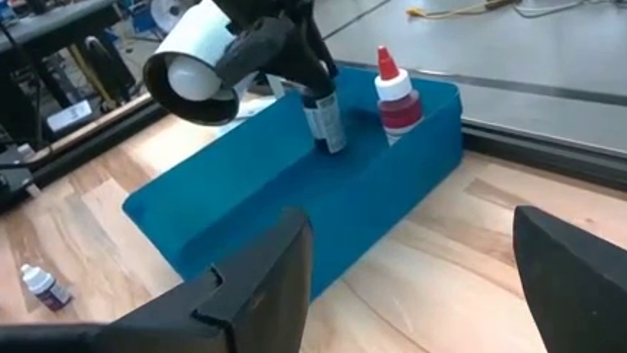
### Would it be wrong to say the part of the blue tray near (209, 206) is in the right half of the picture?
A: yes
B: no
A

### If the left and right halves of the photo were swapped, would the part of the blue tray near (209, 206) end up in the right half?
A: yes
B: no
A

